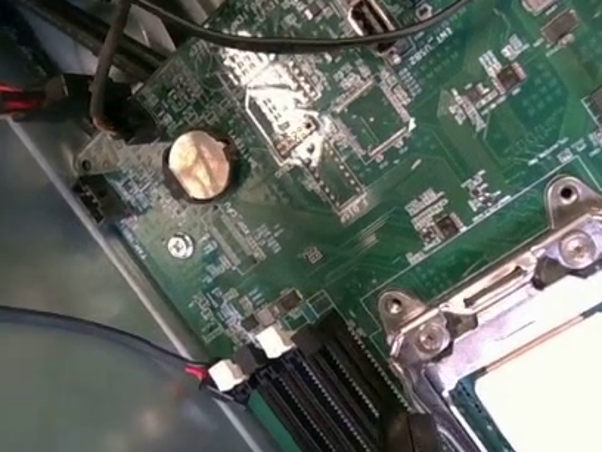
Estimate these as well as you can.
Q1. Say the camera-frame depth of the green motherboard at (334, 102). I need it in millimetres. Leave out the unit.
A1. 161

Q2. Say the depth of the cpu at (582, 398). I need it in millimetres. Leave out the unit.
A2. 143

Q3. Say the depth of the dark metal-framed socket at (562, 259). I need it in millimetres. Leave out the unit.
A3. 141

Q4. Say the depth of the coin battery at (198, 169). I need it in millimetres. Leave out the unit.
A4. 174

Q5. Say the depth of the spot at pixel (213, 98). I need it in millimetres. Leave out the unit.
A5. 174

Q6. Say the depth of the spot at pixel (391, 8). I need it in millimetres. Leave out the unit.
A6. 150

